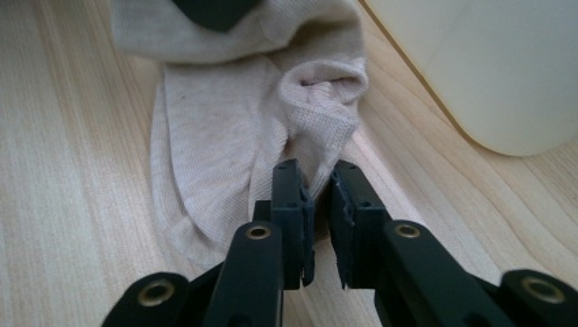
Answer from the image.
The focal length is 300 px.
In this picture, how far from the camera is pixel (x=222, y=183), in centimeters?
10.2 cm, roughly.
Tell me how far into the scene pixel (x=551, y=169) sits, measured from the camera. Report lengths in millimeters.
About 132 mm from the camera.
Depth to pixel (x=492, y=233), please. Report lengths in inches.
It's roughly 4.6 in from the lens.
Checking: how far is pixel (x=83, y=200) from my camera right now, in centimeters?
Around 11.0 cm.
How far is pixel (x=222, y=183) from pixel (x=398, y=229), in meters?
Roughly 0.061 m in a straight line.
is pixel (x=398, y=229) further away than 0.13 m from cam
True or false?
False
